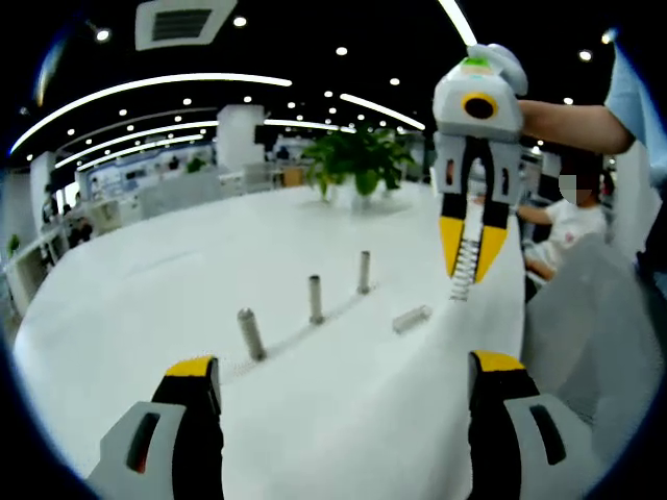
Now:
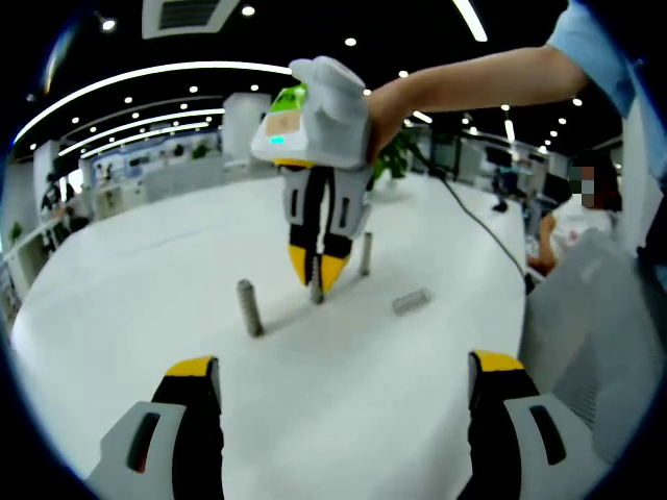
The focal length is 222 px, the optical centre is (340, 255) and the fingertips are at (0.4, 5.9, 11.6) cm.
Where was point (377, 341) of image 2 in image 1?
[376, 360]
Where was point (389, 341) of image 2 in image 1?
[388, 359]
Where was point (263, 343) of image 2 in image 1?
[264, 366]
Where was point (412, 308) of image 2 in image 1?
[411, 326]
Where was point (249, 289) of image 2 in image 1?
[250, 316]
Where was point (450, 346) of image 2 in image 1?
[449, 361]
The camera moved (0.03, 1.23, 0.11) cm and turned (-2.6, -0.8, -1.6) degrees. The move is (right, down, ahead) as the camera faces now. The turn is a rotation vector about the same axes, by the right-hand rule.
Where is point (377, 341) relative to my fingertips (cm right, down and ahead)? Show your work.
Match in image 1: (376, 360)
Lens distortion: small
Without the rotation = (376, 360) rotated by (2.6, 0.8, 1.6) degrees = (376, 349)
Disparity in y = 349 - 341 = 8 px, too small to triangulate
Depth by eye ~ 19.5 cm
Right of the camera ~ 3.5 cm
Down from the camera ~ 8.0 cm
Offset = (right, down, depth) - fingertips = (3.5, 8.0, 19.5) - (0.4, 5.9, 11.6) = (3.1, 2.1, 7.9) cm
Is that point where the fingertips would close? no
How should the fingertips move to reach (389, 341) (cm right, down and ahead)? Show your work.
Match in image 1: (388, 359)
Lens distortion: small
Without the rotation = (388, 359) rotated by (2.6, 0.8, 1.6) degrees = (388, 349)
Disparity in y = 349 - 341 = 8 px, too small to triangulate
Depth by eye ~ 19.5 cm
Right of the camera ~ 4.6 cm
Down from the camera ~ 8.1 cm
Offset = (right, down, depth) - fingertips = (4.6, 8.1, 19.5) - (0.4, 5.9, 11.6) = (4.2, 2.2, 7.9) cm
Is that point where the fingertips would close? no
